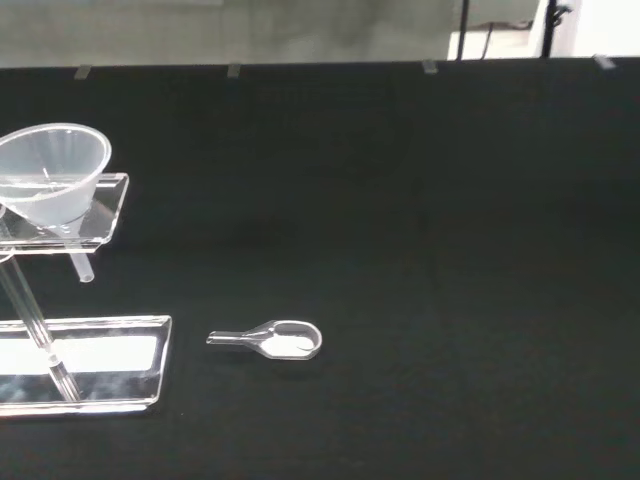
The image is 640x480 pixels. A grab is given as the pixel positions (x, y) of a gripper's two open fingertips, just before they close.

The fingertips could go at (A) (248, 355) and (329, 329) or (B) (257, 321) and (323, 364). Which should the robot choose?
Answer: B

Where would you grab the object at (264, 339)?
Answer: [[277, 355], [291, 318]]

